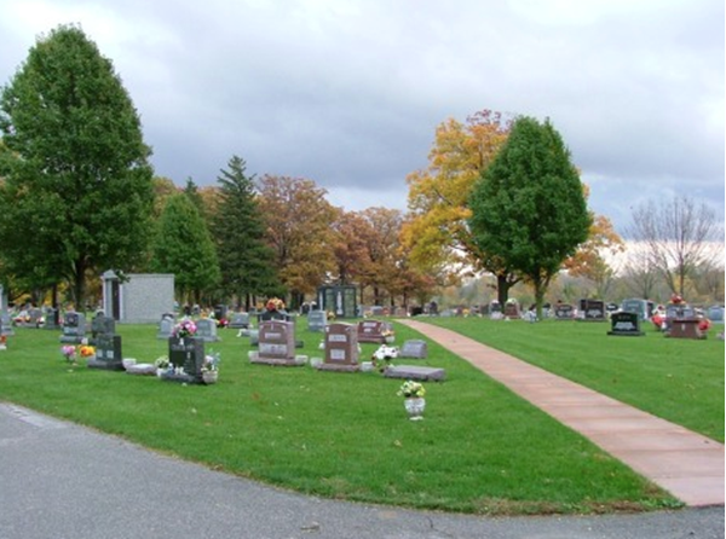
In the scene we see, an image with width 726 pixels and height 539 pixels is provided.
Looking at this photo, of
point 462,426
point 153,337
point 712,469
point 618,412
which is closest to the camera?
point 712,469

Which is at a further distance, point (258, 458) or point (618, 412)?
point (258, 458)

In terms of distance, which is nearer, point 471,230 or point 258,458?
point 258,458

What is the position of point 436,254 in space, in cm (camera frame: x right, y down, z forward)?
(491, -101, 4841)

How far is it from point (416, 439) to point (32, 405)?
280 inches

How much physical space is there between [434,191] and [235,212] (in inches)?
837

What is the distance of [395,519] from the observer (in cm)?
598

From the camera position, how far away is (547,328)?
97.2 feet

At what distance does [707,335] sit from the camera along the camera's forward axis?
22.8 m

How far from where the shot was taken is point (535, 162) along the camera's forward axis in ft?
130

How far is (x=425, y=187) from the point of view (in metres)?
49.6

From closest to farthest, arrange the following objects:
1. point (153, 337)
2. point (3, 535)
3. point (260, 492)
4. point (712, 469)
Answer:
point (712, 469)
point (3, 535)
point (260, 492)
point (153, 337)

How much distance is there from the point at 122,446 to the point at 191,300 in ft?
199

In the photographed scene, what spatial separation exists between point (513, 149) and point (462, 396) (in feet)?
102

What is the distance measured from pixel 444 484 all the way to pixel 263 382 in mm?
7604

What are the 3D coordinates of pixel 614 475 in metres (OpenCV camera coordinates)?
(2.22, 1.82, 6.39)

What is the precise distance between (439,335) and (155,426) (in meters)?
16.6

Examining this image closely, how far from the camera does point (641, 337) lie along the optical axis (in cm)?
2448

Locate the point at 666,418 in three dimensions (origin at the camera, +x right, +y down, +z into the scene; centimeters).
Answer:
(163, 81, 389)

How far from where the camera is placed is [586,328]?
30594 millimetres

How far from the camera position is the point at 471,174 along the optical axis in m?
48.8

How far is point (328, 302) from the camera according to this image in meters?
43.7
